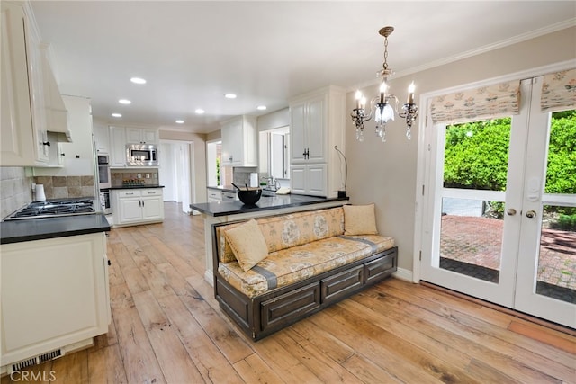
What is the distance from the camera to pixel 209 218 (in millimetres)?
2756

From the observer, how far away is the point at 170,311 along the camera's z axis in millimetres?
2467

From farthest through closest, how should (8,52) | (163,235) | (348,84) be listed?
(163,235) > (348,84) > (8,52)

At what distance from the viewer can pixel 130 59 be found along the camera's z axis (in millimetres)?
2588

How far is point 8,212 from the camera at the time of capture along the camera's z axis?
2.28 metres

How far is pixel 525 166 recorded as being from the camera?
7.50 ft

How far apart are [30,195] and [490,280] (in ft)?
17.1

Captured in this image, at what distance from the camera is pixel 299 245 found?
291 cm

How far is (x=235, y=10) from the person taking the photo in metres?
1.81

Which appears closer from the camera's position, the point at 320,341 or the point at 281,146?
the point at 320,341

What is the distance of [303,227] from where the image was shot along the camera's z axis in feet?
9.82

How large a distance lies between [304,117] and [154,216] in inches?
172

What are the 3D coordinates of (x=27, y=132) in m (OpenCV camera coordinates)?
(-1.63, -0.37, 1.64)

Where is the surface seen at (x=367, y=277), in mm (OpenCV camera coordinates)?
(855, 918, 2820)

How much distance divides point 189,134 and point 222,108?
2.98m

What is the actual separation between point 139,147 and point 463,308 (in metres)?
6.62

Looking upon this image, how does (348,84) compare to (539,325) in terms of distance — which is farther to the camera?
(348,84)

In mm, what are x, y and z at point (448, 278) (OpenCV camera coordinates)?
(1717, 923, 2807)

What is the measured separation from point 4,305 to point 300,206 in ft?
8.21

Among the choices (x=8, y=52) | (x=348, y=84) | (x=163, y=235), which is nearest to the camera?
(x=8, y=52)

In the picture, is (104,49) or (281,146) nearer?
(104,49)

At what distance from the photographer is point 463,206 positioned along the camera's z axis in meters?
2.71

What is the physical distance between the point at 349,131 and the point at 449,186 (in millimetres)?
1420
